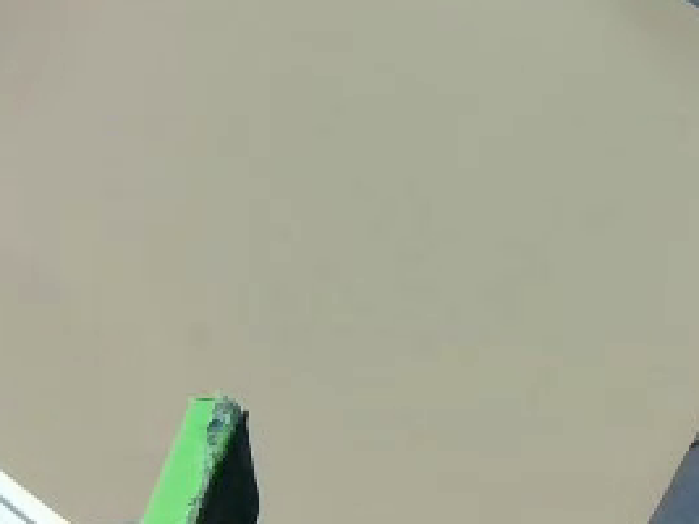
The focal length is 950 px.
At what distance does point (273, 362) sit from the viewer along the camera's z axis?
2.216 ft

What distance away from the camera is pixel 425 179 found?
2.274 ft

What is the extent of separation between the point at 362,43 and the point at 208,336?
250 millimetres

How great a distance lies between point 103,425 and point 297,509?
15.3 cm

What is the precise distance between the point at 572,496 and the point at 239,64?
1.332 ft

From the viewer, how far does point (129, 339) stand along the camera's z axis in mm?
683

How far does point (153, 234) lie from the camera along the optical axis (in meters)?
0.70

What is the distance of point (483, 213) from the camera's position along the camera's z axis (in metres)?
0.69

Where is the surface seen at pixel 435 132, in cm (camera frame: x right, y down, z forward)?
(6.4, -9.7, 69.9)

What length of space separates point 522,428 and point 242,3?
388 millimetres

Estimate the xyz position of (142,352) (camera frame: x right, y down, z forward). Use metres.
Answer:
(-0.152, 0.067, 0.681)

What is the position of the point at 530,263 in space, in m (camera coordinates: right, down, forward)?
(0.131, 0.002, 0.679)

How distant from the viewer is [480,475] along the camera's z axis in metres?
0.66

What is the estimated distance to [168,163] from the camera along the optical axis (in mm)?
704

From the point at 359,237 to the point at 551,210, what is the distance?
14.2 cm

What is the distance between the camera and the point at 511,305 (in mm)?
675

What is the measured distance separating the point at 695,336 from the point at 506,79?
0.24m

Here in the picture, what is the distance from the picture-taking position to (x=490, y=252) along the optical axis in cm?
68.2
